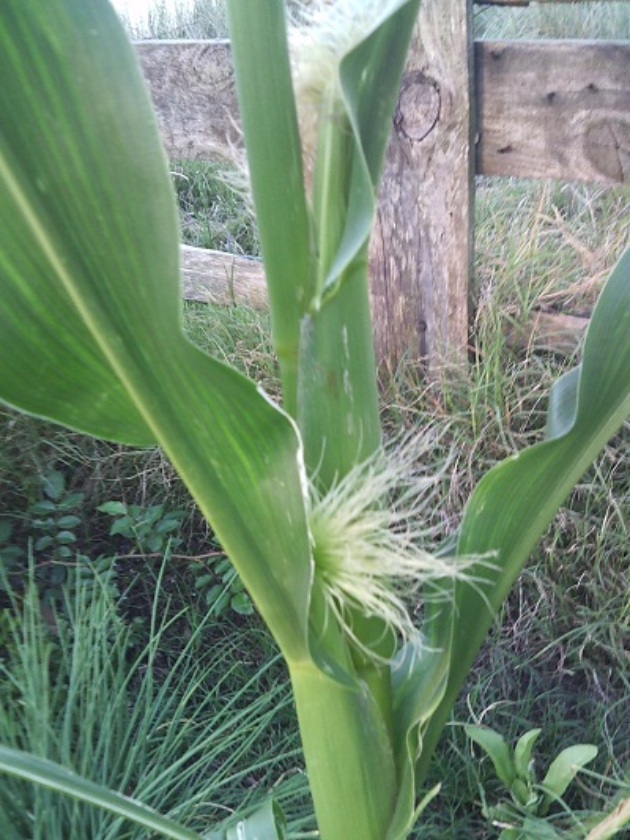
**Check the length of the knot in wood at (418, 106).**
7 centimetres

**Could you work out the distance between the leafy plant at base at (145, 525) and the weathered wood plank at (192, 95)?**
54 centimetres

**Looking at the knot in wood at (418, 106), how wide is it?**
5 centimetres

